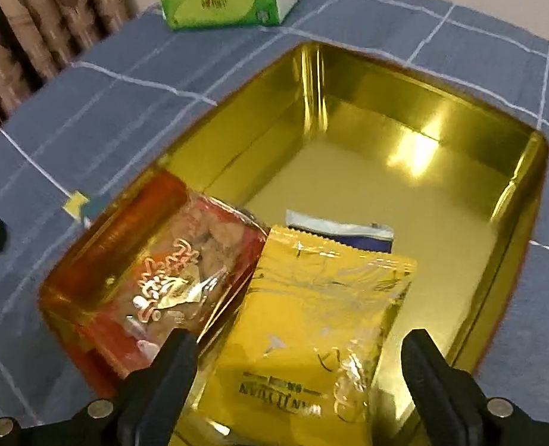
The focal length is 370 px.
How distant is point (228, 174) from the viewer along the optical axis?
23.4 centimetres

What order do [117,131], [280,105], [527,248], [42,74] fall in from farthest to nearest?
[42,74], [117,131], [280,105], [527,248]

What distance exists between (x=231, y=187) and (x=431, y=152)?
0.13 meters

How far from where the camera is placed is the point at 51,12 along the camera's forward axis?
60.8 centimetres

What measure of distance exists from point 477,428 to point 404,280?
0.10 metres

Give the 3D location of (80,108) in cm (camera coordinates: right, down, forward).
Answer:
(-19.7, -11.7, 32.2)

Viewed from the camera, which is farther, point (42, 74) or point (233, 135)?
point (42, 74)

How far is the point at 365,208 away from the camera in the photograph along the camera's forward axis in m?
0.21

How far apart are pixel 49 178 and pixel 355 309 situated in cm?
27.0

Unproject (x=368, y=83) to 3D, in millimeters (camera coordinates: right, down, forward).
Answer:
(62, -95, 230)

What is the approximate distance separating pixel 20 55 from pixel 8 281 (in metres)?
0.68

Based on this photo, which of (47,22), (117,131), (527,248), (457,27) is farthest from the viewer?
(47,22)

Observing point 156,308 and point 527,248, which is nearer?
point 527,248

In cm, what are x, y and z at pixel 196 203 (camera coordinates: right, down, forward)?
(-4.0, -1.0, 18.7)

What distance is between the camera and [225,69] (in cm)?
30.8

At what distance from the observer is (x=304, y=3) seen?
0.37 meters

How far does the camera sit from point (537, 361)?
14.5 centimetres

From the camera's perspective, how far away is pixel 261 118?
9.45 inches

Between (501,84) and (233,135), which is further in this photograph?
(501,84)

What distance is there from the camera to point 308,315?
0.14m

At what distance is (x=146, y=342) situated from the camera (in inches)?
5.95

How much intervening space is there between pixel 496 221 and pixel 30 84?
897 mm

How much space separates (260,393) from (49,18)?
866mm
